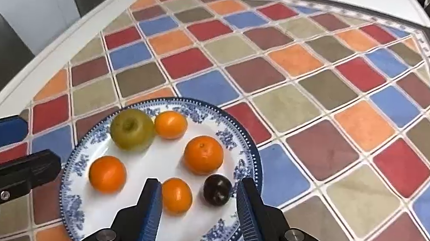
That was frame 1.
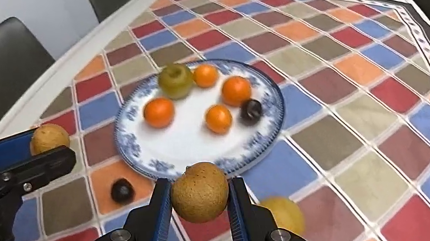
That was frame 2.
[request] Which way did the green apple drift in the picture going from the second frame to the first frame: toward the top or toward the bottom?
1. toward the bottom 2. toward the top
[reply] 1. toward the bottom
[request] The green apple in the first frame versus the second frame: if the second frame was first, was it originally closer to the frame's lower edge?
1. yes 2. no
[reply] 2. no
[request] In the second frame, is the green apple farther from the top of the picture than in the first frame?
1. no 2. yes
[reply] 1. no
